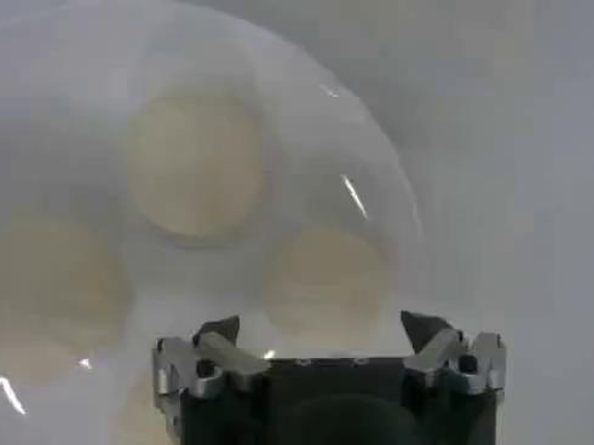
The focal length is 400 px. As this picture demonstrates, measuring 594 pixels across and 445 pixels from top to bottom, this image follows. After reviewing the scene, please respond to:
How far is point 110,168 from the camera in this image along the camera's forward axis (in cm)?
21.9

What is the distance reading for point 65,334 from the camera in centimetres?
21.2

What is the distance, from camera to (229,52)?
8.63 inches

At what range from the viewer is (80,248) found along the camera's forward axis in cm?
21.5

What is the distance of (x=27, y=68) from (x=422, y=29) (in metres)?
0.247

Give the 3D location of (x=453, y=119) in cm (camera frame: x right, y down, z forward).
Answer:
(11.4, -7.5, 28.6)

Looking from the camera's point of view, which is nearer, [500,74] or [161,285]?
[161,285]

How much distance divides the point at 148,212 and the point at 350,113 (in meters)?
0.130

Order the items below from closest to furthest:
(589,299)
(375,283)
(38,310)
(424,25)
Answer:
(38,310), (375,283), (424,25), (589,299)

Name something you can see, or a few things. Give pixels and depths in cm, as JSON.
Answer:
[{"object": "steamed baozi", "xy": [194, 161], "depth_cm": 23.0}]

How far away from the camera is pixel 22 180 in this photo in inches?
8.12

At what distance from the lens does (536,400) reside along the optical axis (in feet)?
1.006

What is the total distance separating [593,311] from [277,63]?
1.061ft

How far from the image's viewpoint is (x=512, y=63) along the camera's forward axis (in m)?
0.301

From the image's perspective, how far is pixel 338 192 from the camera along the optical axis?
24.6cm

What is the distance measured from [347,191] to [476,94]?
0.135 metres

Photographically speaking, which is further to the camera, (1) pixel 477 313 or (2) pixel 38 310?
(1) pixel 477 313

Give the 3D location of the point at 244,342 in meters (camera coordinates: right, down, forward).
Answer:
(-0.032, 0.073, 0.239)
